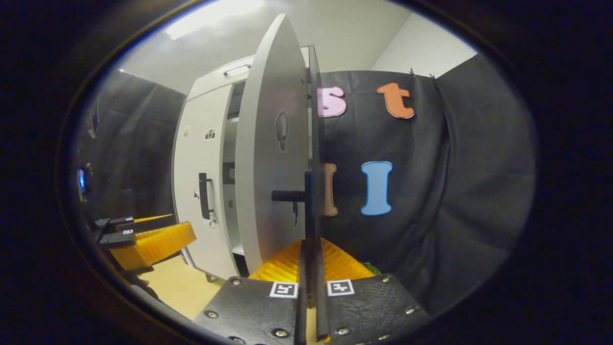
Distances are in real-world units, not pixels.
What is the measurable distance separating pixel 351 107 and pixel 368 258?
0.853m

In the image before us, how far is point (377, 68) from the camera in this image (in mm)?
1183

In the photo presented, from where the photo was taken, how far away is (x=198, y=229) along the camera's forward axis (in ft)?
1.091

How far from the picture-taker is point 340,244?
25.70 inches

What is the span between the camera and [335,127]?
65.2 cm

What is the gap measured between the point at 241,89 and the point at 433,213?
1032 mm

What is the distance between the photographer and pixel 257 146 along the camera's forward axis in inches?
3.20

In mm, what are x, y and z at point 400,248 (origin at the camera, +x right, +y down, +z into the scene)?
(484, 430, 605)

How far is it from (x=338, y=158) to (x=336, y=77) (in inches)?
20.51

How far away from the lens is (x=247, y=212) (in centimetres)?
7.9

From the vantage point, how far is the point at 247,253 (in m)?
0.081

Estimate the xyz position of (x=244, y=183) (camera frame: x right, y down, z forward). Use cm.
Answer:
(-3.4, 0.5, 7.8)

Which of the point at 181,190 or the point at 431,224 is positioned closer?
the point at 181,190

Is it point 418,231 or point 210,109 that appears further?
point 418,231

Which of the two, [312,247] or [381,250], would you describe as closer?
[312,247]

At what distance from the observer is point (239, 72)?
0.337 metres

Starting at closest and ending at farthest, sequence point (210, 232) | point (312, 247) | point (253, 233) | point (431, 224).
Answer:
point (253, 233), point (312, 247), point (210, 232), point (431, 224)

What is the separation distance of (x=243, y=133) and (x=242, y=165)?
0.067ft

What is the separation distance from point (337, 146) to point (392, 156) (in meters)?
0.257

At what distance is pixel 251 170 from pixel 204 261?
51.0 centimetres

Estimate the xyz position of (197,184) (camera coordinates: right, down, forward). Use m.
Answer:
(-0.296, 0.026, 0.331)

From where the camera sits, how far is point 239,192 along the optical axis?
0.257ft

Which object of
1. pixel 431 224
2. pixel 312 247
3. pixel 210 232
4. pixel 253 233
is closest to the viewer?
pixel 253 233
